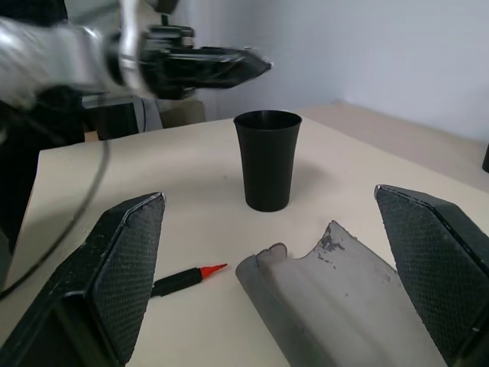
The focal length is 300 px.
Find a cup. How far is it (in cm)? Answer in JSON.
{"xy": [262, 158], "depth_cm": 34.1}
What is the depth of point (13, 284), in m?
0.295
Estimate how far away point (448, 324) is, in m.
0.067
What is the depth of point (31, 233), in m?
0.365
